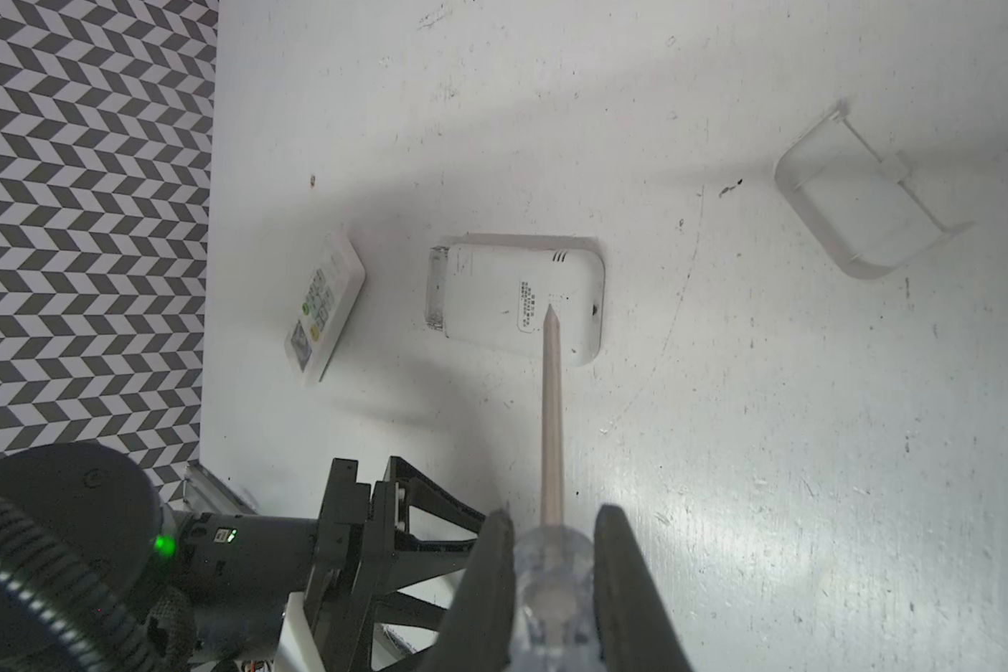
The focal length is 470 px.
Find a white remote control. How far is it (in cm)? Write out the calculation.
Location: (336, 280)
Endpoints: (300, 375), (350, 243)
Size in the image = sqrt((350 - 300)^2 + (375 - 243)^2) = 141 px
Real size: about 12.3 cm
Distance from the camera = focal length * real size / size in the image = 470 * 12.3 / 141 = 41.0 cm
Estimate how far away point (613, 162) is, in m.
0.232
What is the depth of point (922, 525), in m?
0.152
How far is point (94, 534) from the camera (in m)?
0.146
